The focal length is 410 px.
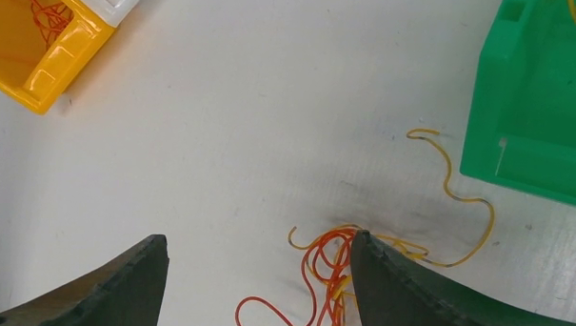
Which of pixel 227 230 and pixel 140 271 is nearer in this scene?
pixel 140 271

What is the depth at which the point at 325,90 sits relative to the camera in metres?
0.27

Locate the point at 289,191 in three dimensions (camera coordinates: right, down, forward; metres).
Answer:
(0.001, 0.019, 0.274)

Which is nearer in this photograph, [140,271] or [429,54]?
[140,271]

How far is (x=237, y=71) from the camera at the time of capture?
0.30m

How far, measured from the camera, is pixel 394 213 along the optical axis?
9.44 inches

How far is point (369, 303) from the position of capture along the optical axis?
12.3 cm

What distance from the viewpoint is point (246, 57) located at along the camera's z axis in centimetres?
30.2

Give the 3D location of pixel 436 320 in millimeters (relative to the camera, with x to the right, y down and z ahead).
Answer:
(28, 30, 77)

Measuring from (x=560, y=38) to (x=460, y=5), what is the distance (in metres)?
0.05

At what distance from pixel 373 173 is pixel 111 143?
0.24 m

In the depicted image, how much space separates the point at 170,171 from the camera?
32.8cm

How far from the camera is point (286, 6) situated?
11.39 inches

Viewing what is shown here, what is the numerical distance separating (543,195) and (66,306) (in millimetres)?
185

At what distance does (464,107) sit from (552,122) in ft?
0.14

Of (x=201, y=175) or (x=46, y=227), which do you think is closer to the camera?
(x=201, y=175)

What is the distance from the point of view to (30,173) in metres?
0.43
